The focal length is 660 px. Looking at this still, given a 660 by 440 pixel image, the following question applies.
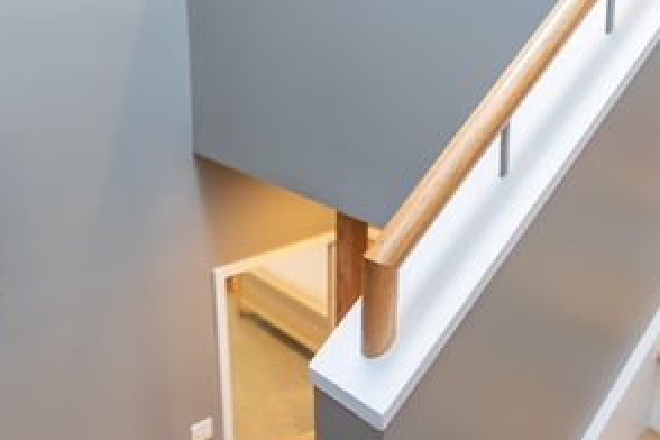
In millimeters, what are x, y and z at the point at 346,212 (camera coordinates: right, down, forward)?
(65, -37, 2674)

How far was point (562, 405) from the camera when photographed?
1359mm

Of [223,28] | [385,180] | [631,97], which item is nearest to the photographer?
[631,97]

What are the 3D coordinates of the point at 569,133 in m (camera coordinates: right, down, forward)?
(0.40, -0.15, 1.12)

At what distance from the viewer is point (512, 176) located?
111 centimetres

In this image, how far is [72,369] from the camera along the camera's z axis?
329 cm

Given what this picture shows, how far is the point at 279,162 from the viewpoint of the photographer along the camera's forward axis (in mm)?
2895

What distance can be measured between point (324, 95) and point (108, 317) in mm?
1665

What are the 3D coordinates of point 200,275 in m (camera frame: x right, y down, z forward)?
(-0.72, 0.30, 3.67)

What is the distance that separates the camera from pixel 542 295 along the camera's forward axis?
1.18 metres

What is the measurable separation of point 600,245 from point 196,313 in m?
2.79

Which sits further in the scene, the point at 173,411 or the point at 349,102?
the point at 173,411

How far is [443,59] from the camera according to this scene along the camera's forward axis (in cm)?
210

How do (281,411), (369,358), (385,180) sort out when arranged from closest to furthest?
1. (369,358)
2. (385,180)
3. (281,411)

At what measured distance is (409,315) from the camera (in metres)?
1.01

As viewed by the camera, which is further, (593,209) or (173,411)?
(173,411)

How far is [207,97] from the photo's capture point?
3168 mm

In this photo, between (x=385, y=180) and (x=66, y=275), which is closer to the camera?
(x=385, y=180)

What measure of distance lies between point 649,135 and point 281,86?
1.70 m

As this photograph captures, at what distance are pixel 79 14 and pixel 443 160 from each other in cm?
236

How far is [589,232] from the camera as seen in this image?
1.24 m

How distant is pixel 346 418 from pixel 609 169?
2.20ft

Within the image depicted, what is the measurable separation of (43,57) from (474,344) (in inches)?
93.9
